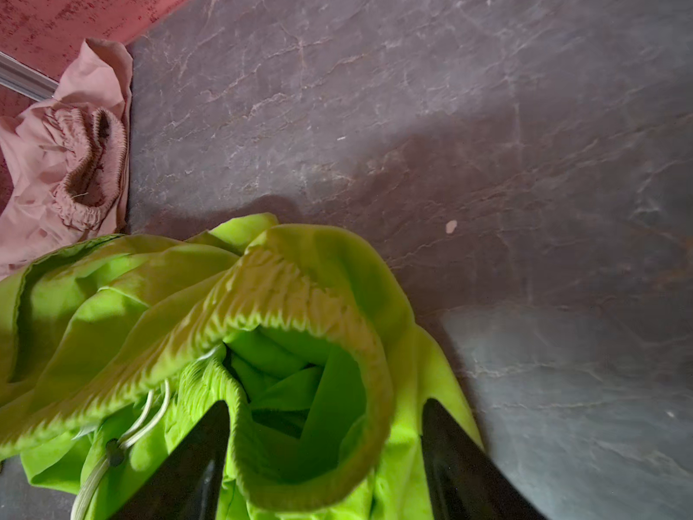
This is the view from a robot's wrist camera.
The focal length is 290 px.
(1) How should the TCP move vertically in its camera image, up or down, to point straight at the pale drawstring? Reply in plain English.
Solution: Nudge it down.
